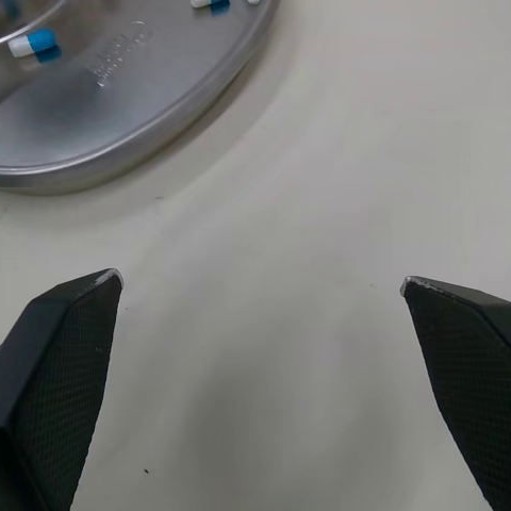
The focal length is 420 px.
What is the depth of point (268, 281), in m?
0.141
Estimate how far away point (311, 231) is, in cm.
14.9
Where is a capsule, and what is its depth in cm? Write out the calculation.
Pixel: (36, 42)
Edge pixels: (11, 50), (55, 36)
Apparent size = sqrt((55 - 11)**2 + (50 - 36)**2) = 46 px
Actual size ~ 2.0 cm
Depth = focal length * actual size / apparent size = 420 * 2.0 / 46 = 18.3 cm
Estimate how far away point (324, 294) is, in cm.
13.6
